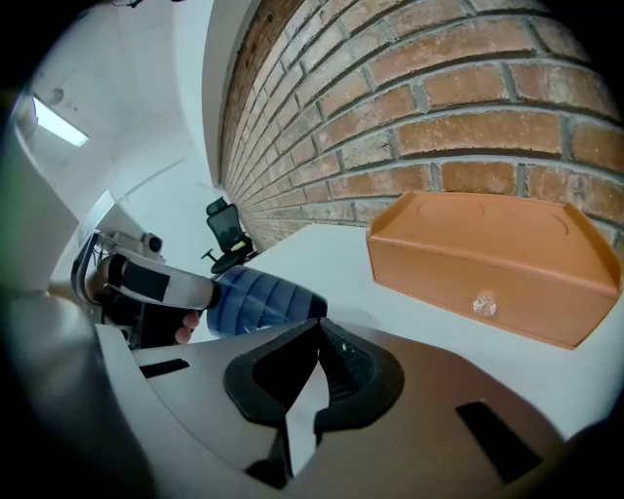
Query: From this vantage point, how far off is point [453, 270]? Measure in cm. Number only.
Result: 9.1
Query: Compared with point [453, 231], is point [254, 185] closer to the camera? (Y/N)
Result: N.
Query: Compared with point [325, 182], is point [405, 127] farther from the camera? (Y/N)
Result: N.
Query: which of point [224, 259] and point [285, 246] does the camera see from farther away
Result: point [224, 259]
